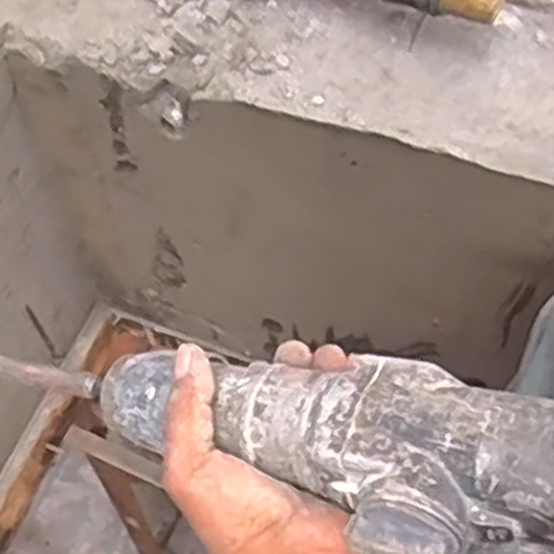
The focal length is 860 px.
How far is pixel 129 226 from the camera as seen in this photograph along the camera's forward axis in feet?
2.547

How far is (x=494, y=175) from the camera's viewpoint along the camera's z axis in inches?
21.75

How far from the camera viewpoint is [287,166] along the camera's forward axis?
0.630 m

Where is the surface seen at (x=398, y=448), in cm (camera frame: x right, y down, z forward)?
(4.9, 7.0, 35.0)

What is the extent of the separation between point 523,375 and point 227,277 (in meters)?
0.315

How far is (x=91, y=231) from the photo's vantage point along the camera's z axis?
0.810 meters

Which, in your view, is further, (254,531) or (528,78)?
(528,78)

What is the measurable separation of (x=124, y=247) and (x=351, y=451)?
1.630ft

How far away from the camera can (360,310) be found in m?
0.755

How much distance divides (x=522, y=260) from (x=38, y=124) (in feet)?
1.266

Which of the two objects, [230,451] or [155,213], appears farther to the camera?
[155,213]

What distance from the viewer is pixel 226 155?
64.5 centimetres

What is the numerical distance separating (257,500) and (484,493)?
93 millimetres

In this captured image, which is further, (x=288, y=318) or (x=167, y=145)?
(x=288, y=318)

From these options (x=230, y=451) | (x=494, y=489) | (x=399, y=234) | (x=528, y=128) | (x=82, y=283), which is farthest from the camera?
(x=82, y=283)

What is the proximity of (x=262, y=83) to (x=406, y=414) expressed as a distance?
0.307 meters

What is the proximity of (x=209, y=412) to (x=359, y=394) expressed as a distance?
0.230ft

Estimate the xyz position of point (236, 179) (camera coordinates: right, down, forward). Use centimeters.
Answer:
(-3.1, -7.5, 66.6)

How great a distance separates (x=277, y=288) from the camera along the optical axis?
2.544 ft

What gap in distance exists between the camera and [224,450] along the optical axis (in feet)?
1.298

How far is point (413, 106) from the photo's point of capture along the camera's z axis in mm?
580

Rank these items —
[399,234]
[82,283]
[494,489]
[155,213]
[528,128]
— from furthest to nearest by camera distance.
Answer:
[82,283] → [155,213] → [399,234] → [528,128] → [494,489]

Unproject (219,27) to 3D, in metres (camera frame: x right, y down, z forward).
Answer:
(-0.042, -0.177, 0.616)
